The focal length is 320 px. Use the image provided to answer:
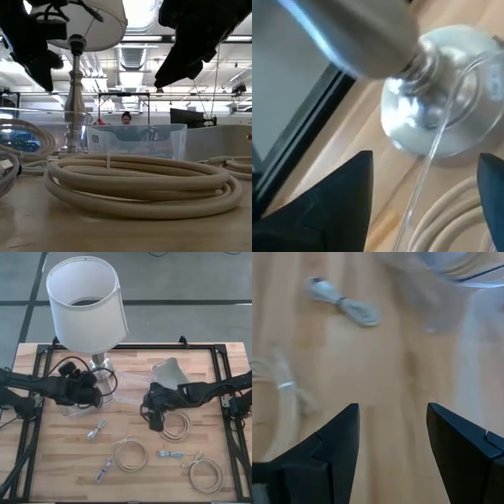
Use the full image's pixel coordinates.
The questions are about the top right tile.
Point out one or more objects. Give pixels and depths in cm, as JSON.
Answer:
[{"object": "coil", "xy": [447, 220], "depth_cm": 28.5}]

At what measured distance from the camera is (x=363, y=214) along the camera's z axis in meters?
0.093

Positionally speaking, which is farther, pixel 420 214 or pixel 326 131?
pixel 326 131

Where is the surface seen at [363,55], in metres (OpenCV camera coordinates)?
(-0.008, -0.041, 0.187)

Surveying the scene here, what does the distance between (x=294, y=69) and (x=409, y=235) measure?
170.5 centimetres

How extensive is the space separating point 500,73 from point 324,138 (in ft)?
0.721

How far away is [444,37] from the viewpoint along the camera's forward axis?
31.5 centimetres

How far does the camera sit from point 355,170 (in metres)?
0.091

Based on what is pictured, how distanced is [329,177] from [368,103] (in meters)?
0.290

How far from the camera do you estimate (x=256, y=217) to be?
41.0cm

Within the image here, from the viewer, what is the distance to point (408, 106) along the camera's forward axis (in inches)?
10.85

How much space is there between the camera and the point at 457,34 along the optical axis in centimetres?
31.1

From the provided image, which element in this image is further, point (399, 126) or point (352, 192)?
point (399, 126)

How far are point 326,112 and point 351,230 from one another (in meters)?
0.324

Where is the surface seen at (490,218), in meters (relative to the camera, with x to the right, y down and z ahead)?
(0.033, 0.027, 0.094)

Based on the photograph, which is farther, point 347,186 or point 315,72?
point 315,72

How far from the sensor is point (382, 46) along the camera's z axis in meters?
0.193

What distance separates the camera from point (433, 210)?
294mm
